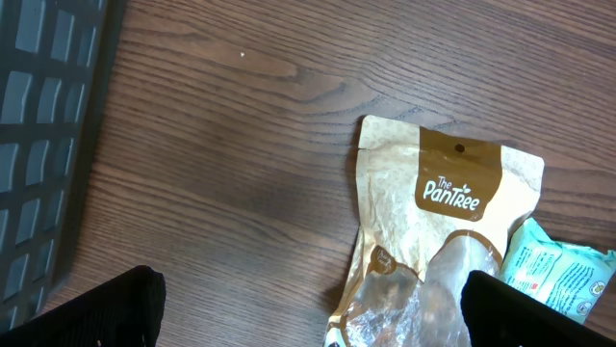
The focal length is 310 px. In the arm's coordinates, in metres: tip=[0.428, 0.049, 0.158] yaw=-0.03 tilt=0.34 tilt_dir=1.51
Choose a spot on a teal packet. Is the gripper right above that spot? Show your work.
Teal packet: pixel (559, 271)
Spot straight below the gripper: (305, 192)
Gap right in the image ≈ 0.199 m
Gap up in the image ≈ -0.055 m
Image right, in the arm's axes = (cos(yaw), sin(yaw)) = (cos(-0.03), sin(-0.03)) = (1.000, -0.030)
Image up, in the arm's axes = (-sin(yaw), cos(yaw)) = (0.030, 1.000)
Move = gap right × image right + gap up × image up = 0.199 × (1.000, -0.030) + (-0.055) × (0.030, 1.000) = (0.197, -0.061) m
Goal = tip + move = (0.428, 0.049) + (0.197, -0.061) = (0.625, -0.012) m
Distance to move = √(0.197² + (-0.061)²) = 0.206 m
Lined up (within 0.02 m)? 0.206 ≥ 0.02, so no
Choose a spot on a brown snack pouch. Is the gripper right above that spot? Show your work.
Brown snack pouch: pixel (448, 187)
Spot straight below the gripper: (305, 192)
Gap right in the image ≈ 0.104 m
Gap up in the image ≈ 0.010 m
Image right, in the arm's axes = (cos(yaw), sin(yaw)) = (cos(-0.03), sin(-0.03)) = (1.000, -0.030)
Image up, in the arm's axes = (-sin(yaw), cos(yaw)) = (0.030, 1.000)
Move = gap right × image right + gap up × image up = 0.104 × (1.000, -0.030) + 0.010 × (0.030, 1.000) = (0.104, 0.007) m
Goal = tip + move = (0.428, 0.049) + (0.104, 0.007) = (0.532, 0.056) m
Distance to move = √(0.104² + 0.007²) = 0.104 m
Lined up (within 0.02 m)? 0.104 ≥ 0.02, so no
